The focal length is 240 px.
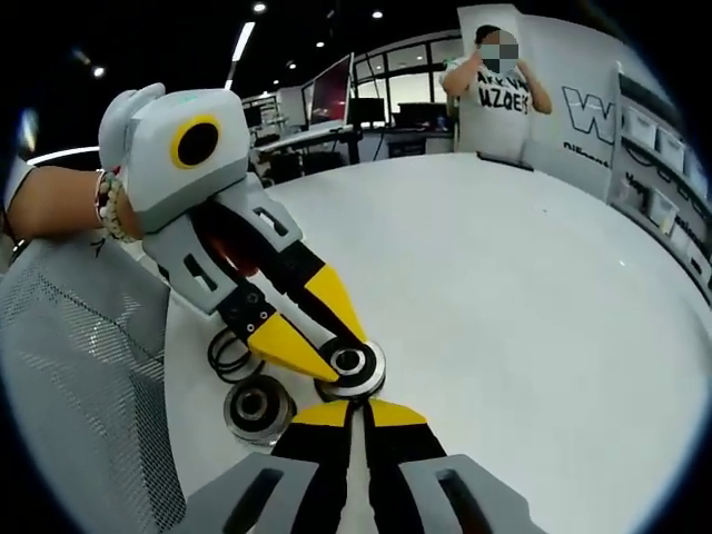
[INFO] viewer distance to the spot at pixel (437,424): 11.0 centimeters
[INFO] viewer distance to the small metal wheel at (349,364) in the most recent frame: 12.6 centimeters
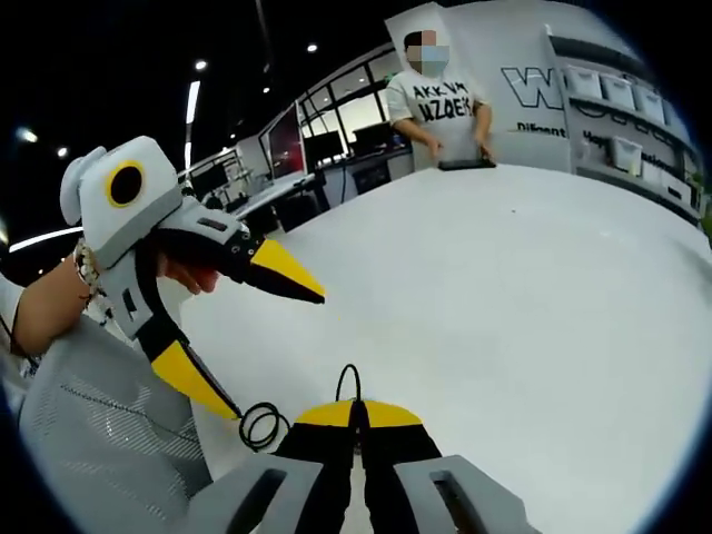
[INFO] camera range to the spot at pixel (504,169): 64.5 centimeters
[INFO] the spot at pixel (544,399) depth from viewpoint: 12.0 centimeters
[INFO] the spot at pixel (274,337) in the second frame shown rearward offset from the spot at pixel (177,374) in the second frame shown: 18.4 centimeters
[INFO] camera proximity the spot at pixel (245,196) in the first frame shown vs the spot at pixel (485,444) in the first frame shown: the spot at pixel (485,444) in the first frame shown
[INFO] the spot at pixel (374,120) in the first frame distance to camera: 220.0 centimeters
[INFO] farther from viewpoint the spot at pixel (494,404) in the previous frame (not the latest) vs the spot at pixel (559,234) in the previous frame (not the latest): the spot at pixel (559,234) in the previous frame (not the latest)
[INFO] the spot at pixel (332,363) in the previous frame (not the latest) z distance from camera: 12.5 centimeters
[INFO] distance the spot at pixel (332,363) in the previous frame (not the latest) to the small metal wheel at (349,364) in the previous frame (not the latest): 1.0 centimeters
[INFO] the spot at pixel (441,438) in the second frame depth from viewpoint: 13.0 centimeters
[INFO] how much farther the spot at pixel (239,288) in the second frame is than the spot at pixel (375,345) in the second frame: 18.2 centimeters
